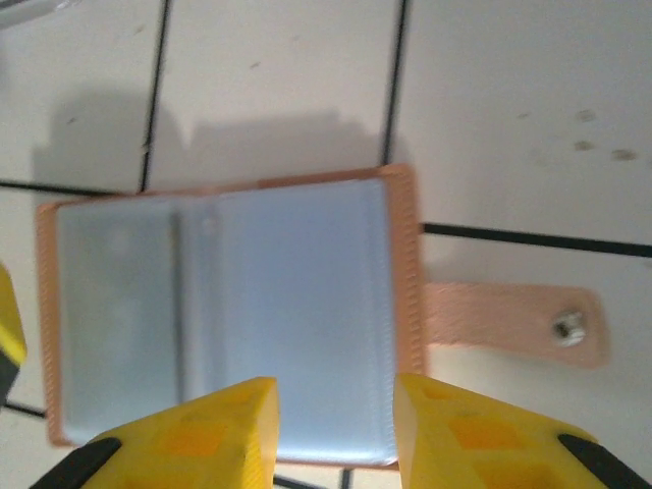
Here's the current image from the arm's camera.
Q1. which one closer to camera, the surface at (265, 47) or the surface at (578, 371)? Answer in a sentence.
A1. In the depth comparison of the surface at (265, 47) and the surface at (578, 371), the closer one is the surface at (578, 371).

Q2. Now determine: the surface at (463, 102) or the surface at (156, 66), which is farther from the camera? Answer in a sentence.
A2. Between the surface at (463, 102) and the surface at (156, 66), the object deeper in the scene is the surface at (156, 66).

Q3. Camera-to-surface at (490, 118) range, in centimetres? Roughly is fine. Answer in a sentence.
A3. The surface at (490, 118) lies at roughly 14 cm from the camera.

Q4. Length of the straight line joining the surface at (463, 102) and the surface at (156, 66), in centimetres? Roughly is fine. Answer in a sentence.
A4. The 3D distance between the surface at (463, 102) and the surface at (156, 66) comes to 13 cm.

